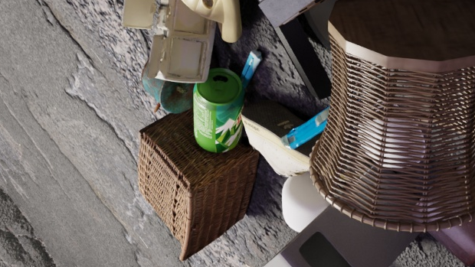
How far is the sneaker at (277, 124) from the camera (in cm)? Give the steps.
Opposite edges: (246, 104), (309, 170)
True span parallel to the image plane: about 14.3 cm
Span in pixels = sqrt((309 - 246)^2 + (170 - 104)^2) = 91 px
Focal length: about 700 px
Depth = focal length * true span / span in pixels = 700 * 14.3 / 91 = 110.0 cm
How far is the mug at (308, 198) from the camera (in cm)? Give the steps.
Opposite edges: (287, 178), (313, 220)
True span parallel to the image plane: about 8.1 cm
Span in pixels = sqrt((313 - 287)^2 + (220 - 178)^2) = 49 px
Depth = focal length * true span / span in pixels = 700 * 8.1 / 49 = 115.7 cm
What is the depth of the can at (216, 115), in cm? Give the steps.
Opposite edges: (218, 68), (218, 153)
True span parallel to the image plane: about 14.3 cm
Span in pixels = 153 - 68 = 85 px
Depth = focal length * true span / span in pixels = 700 * 14.3 / 85 = 117.8 cm
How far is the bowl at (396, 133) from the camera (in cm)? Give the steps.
Opposite edges: (358, 137), (425, 137)
True span parallel to the image plane: about 9.4 cm
Span in pixels = 425 - 358 = 67 px
Depth = focal length * true span / span in pixels = 700 * 9.4 / 67 = 98.2 cm
